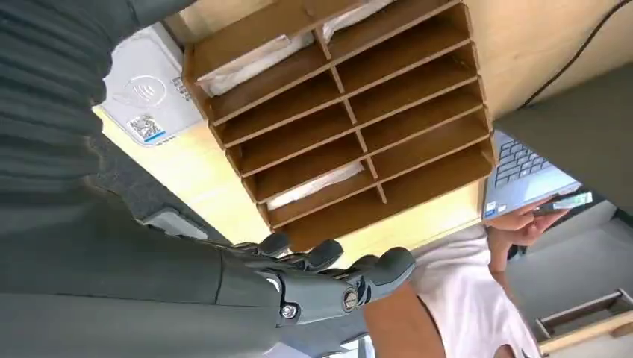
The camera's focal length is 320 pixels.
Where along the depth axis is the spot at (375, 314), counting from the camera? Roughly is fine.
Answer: 68 cm
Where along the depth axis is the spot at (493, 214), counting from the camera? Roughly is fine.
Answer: 59 cm
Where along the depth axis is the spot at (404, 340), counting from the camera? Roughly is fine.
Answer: 62 cm
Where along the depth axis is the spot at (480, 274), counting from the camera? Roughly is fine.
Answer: 77 cm
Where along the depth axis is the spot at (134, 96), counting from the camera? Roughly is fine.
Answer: 27 cm
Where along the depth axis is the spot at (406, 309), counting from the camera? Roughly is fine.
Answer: 66 cm
